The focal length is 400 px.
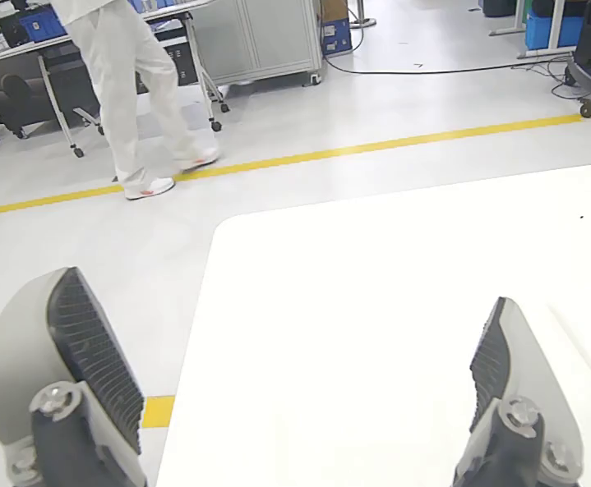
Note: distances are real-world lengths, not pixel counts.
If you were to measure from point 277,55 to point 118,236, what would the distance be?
184.5 cm

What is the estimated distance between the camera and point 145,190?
84.57 inches

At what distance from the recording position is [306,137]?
2343 mm

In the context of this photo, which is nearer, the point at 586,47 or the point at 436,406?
the point at 436,406

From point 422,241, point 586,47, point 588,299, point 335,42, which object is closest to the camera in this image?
point 588,299

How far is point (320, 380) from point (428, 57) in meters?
3.217

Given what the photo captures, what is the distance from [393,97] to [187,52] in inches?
53.56

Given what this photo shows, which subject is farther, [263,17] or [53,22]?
[263,17]

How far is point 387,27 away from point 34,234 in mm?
3465

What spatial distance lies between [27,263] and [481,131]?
2340 millimetres

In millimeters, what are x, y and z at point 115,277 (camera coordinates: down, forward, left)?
(142, 1672, 764)

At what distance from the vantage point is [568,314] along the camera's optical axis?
0.315 metres

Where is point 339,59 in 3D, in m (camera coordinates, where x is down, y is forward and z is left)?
(-1.494, 3.319, -0.356)

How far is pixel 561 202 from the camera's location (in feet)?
1.396

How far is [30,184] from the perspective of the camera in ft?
8.651

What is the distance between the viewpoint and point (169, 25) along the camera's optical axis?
263.9 cm

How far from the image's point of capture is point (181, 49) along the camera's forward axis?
2667 mm

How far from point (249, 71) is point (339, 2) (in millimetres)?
994

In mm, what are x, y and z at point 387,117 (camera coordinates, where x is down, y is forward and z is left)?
(-738, 2357, -539)

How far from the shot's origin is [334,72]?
3110 millimetres

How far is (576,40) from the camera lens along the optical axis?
8.832 feet

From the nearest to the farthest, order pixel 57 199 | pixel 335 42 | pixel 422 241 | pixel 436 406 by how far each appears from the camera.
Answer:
1. pixel 436 406
2. pixel 422 241
3. pixel 57 199
4. pixel 335 42
